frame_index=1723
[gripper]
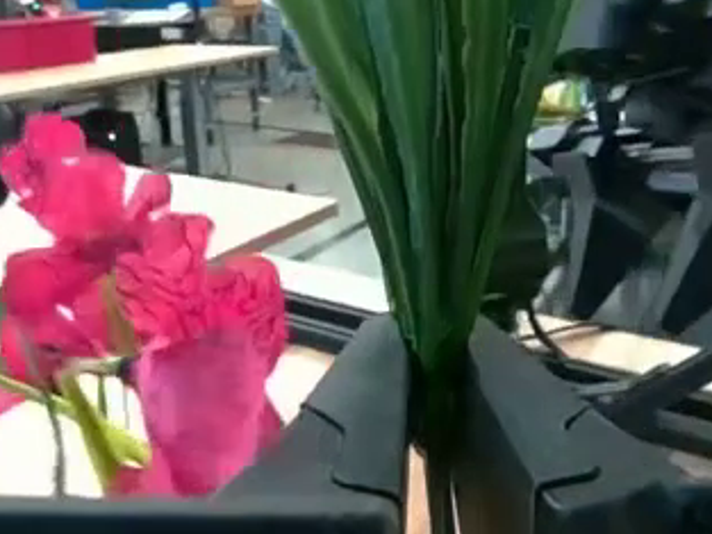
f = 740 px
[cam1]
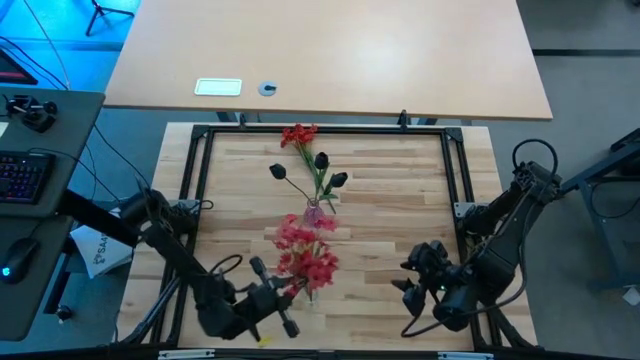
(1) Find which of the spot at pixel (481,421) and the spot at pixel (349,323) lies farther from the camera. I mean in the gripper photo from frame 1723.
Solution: The spot at pixel (349,323).
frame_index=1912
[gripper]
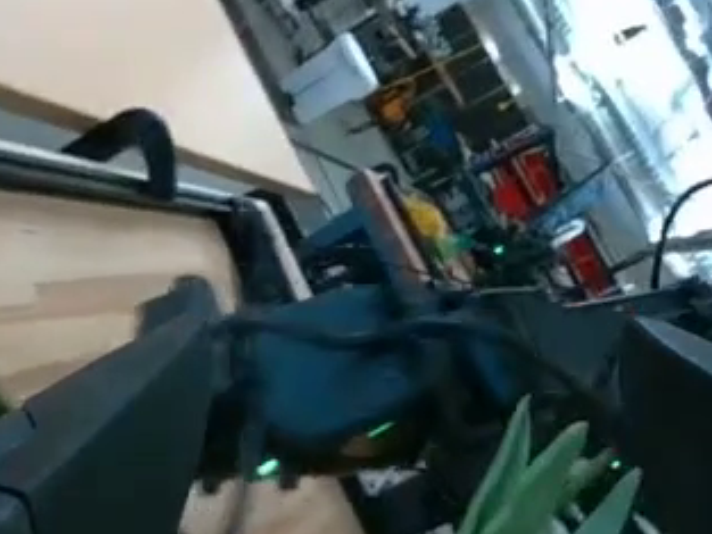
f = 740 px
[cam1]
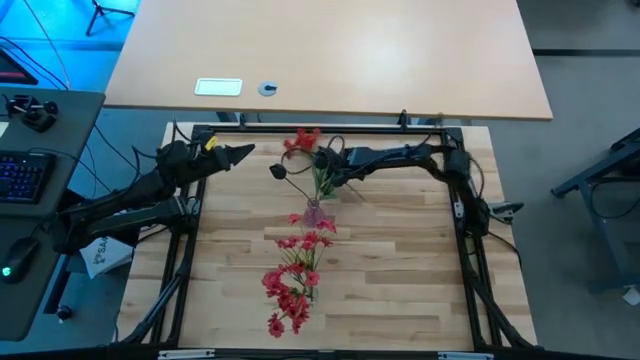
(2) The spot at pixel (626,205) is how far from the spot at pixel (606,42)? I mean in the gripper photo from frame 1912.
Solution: ~1.18 meters.
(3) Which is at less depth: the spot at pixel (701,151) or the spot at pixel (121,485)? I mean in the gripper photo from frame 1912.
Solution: The spot at pixel (121,485).
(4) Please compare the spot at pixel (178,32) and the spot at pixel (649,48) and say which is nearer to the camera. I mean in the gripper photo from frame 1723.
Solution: The spot at pixel (649,48).
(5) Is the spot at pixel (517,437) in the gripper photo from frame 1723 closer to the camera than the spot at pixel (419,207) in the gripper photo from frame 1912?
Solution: Yes.
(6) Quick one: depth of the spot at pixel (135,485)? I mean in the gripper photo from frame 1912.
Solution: ~0.08 meters.
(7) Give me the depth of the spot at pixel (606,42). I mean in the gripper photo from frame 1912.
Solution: ~5.16 meters.
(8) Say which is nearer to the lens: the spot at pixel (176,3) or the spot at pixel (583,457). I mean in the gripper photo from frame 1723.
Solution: The spot at pixel (583,457).
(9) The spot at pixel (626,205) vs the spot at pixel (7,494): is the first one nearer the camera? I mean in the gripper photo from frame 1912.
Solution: No.
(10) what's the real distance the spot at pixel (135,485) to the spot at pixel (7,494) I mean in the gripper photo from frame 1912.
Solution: ~0.02 meters.
